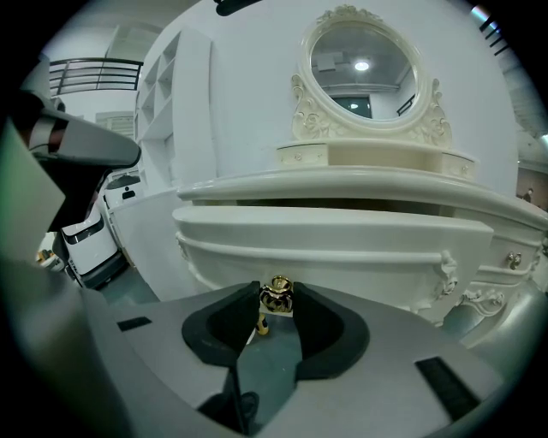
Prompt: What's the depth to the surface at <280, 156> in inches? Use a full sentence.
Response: Relative to the camera, the surface at <280, 156> sits at a depth of 16.3 inches.

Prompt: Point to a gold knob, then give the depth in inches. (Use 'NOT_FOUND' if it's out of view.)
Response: <276, 296>, 3.8 inches

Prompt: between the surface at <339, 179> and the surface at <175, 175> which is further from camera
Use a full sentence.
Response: When the surface at <339, 179> and the surface at <175, 175> are compared by camera distance, the farther is the surface at <175, 175>.

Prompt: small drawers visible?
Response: yes

